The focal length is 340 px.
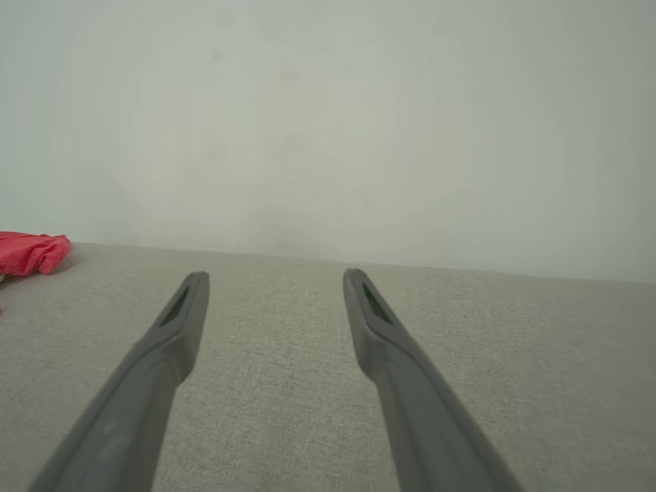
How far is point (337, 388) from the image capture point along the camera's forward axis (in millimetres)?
209

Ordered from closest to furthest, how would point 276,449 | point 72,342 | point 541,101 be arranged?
point 276,449 → point 72,342 → point 541,101

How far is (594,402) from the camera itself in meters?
0.202

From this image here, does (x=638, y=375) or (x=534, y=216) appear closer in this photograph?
(x=638, y=375)

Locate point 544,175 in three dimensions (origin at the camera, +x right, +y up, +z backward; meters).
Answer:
(0.282, 0.091, -0.475)

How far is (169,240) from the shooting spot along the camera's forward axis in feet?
2.105

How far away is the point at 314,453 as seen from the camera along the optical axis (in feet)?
0.561

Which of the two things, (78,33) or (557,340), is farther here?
(78,33)

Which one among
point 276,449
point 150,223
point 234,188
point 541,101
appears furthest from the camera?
point 150,223

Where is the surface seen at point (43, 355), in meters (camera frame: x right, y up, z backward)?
(-0.226, -0.087, -0.235)

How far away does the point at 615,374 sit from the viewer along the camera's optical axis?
8.79 inches

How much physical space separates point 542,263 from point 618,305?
0.222 metres

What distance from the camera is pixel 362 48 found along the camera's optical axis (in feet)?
1.517

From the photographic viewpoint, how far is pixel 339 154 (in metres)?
0.517

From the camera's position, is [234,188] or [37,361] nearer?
[37,361]

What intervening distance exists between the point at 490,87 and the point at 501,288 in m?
0.270

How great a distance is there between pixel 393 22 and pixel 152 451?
1.683ft

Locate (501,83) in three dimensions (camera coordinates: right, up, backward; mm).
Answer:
(212, 198, -448)

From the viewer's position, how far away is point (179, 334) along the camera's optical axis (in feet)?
0.254

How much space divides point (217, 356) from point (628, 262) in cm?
55.5

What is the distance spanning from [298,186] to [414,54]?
234 mm

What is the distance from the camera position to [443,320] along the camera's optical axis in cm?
27.7

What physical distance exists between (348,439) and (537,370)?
13.5 cm
